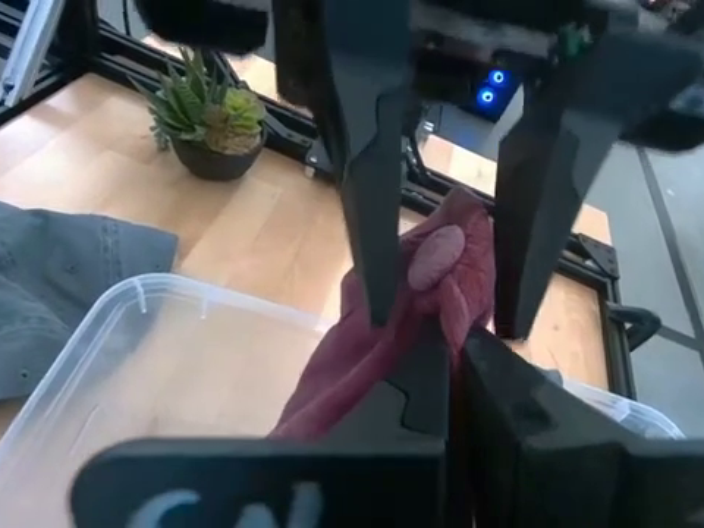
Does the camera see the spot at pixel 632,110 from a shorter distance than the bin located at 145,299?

yes

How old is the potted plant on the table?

Can't tell from the photo

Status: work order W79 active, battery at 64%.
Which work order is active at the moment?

The active work order is W79.

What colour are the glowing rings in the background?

The glowing rings are blue.

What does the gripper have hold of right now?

A piece of maroon fabric

